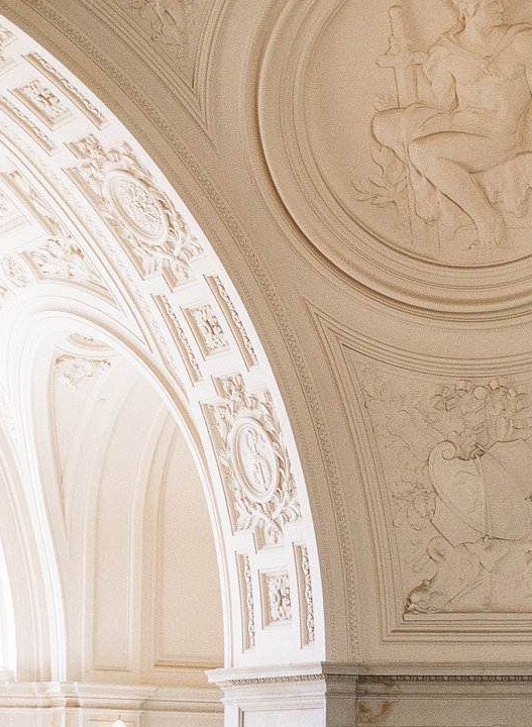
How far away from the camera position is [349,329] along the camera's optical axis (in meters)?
18.2

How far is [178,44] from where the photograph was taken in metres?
17.6

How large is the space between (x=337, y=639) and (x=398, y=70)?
5.22 meters

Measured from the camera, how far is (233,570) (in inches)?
761

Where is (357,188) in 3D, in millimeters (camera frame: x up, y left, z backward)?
(1614, -848, -18155)

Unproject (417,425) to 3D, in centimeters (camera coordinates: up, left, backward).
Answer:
(-57, -140, -1808)

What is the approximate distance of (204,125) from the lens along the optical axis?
1780cm

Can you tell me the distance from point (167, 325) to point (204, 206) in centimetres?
206

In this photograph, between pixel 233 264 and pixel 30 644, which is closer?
pixel 233 264

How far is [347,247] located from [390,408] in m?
1.53

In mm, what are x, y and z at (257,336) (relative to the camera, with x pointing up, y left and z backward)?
(243, 74, -17940)

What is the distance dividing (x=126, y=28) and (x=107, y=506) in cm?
831

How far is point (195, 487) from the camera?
24.6m

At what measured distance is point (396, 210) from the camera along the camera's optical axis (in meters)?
18.2

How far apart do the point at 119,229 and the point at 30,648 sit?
7.17 m

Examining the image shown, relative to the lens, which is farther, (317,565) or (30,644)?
(30,644)

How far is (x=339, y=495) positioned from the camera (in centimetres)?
1805

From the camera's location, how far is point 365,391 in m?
18.1

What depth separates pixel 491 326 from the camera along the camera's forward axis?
1808cm

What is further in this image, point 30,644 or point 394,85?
point 30,644

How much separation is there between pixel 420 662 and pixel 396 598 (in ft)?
2.11
